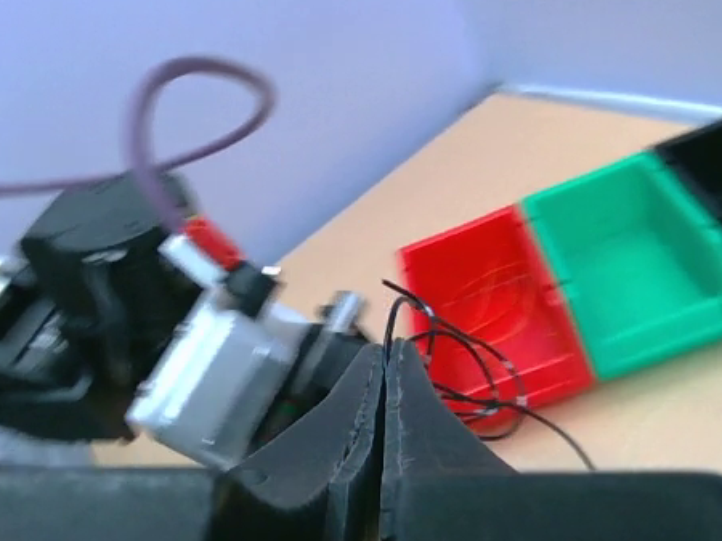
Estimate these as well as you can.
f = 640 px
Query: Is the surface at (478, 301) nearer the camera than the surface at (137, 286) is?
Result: no
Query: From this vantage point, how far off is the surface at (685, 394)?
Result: 43.7 cm
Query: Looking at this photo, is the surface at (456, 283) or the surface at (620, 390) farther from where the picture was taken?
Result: the surface at (456, 283)
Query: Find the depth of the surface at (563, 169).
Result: 70.1 cm
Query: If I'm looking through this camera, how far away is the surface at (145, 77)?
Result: 73.0 cm
